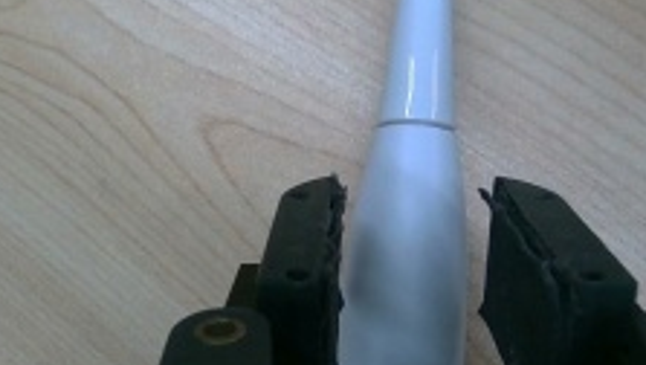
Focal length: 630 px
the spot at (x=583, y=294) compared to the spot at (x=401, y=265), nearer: spot at (x=583, y=294)
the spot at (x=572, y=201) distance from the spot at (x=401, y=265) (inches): 2
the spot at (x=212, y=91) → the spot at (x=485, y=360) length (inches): 3
